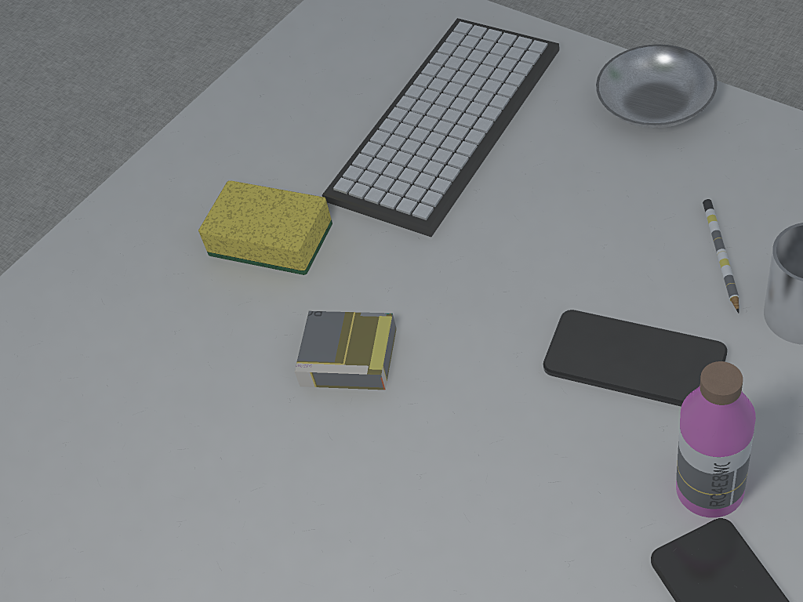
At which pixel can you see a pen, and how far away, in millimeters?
[721, 253], 1158 millimeters

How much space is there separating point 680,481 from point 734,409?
11.5cm

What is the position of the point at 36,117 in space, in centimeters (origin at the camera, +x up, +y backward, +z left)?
(37.1, -248.1, 74.0)

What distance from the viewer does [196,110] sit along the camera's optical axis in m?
1.41

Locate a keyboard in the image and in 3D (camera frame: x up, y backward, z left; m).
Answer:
[441, 126], at (0.186, -1.307, -0.043)

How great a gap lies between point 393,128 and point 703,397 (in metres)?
0.54

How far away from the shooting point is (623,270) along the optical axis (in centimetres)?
117.4

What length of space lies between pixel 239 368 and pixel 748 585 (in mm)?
500

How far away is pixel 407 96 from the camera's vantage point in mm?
1347

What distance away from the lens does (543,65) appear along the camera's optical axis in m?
1.35

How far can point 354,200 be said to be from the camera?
126.2cm

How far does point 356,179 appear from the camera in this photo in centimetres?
127.7

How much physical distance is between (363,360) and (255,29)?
5.215 feet

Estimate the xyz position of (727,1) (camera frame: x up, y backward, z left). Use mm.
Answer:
(586, -2398, -638)

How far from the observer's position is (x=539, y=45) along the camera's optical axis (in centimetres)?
136.4

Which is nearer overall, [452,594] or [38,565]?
[452,594]

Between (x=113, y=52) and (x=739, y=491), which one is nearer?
(x=739, y=491)

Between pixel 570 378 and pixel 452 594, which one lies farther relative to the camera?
pixel 570 378

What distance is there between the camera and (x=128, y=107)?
2.46 m
